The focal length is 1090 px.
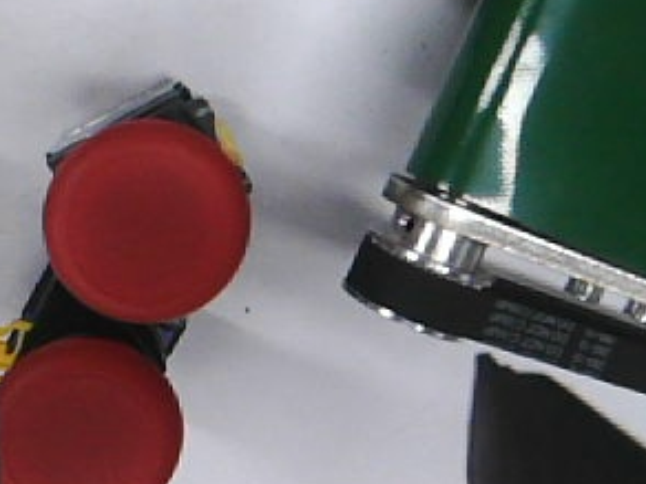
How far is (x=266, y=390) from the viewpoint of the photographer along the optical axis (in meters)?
0.29

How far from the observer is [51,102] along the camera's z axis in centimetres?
26.4

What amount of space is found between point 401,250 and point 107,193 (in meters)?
0.06

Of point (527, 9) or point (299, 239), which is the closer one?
point (527, 9)

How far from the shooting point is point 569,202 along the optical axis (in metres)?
0.22

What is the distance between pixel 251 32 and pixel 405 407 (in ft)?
0.36

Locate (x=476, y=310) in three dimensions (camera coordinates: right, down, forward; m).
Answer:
(0.030, 0.013, 0.220)

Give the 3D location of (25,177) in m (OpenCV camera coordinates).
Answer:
(-0.074, -0.016, 0.267)

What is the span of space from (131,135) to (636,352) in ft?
0.39

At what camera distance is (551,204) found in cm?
21.7

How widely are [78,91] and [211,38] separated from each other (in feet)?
0.12

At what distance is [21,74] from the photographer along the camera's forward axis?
0.26 metres

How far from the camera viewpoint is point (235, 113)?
273 mm

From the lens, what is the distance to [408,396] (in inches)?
11.79

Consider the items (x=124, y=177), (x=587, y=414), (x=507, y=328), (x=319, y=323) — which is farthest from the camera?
(x=319, y=323)

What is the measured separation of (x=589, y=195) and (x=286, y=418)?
4.47 inches

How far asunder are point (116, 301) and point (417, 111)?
110mm

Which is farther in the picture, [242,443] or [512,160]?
[242,443]

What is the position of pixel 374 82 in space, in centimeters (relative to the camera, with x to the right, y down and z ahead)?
(1.3, -4.0, 27.7)

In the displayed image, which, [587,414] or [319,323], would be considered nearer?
[587,414]

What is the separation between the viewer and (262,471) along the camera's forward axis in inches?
11.70

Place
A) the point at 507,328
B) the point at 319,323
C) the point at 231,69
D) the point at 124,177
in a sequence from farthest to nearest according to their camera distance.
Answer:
the point at 319,323 → the point at 231,69 → the point at 507,328 → the point at 124,177

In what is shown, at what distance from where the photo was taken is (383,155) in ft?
0.93
